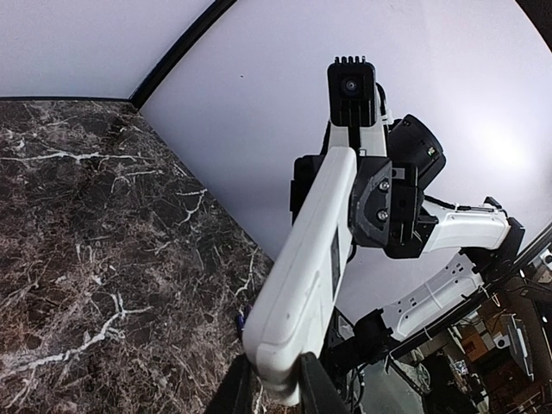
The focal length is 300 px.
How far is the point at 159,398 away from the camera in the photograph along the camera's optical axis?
9.92 inches

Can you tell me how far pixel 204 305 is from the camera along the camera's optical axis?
0.410m

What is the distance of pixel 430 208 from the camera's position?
0.345 metres

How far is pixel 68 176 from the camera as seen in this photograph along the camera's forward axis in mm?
352

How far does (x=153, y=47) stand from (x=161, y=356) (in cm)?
62.8

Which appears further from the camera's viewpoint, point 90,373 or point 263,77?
point 263,77

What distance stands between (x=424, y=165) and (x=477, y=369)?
4.972 metres

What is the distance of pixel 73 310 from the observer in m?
0.247

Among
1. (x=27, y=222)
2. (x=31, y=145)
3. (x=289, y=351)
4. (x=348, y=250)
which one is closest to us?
(x=289, y=351)

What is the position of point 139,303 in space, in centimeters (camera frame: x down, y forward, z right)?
(11.4, 32.3, -15.7)

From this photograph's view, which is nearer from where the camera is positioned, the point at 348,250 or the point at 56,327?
the point at 348,250

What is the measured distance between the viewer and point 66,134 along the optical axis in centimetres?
39.5

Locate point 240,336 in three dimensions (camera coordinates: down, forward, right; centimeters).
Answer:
(19.4, 41.9, -4.3)

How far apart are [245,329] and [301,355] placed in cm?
2.1

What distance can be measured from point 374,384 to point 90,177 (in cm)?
75.0

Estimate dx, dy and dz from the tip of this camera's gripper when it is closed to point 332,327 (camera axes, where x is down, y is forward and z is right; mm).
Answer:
(231, 570, 150)

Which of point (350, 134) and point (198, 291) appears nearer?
point (350, 134)

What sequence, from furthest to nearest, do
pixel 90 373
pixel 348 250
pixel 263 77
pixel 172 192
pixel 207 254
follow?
pixel 263 77 → pixel 172 192 → pixel 207 254 → pixel 90 373 → pixel 348 250

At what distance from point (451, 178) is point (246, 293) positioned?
53.2 cm

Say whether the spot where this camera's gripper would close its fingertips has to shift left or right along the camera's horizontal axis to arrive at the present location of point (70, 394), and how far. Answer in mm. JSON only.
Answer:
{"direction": "left", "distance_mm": 179}

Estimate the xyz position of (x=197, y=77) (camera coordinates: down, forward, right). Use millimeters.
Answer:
(-326, 675, -176)

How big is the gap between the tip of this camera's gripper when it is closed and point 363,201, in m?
0.100

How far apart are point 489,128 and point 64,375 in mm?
872

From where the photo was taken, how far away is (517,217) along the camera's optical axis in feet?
1.924

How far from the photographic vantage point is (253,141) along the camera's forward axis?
27.00 inches

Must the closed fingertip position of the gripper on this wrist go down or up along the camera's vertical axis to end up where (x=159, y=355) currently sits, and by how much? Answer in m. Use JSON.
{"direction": "down", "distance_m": 0.114}

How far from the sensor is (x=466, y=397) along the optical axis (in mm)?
2385
